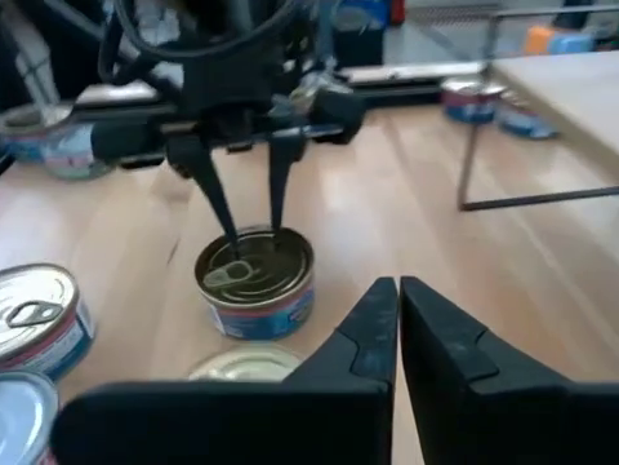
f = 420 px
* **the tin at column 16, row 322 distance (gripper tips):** 28.2 cm
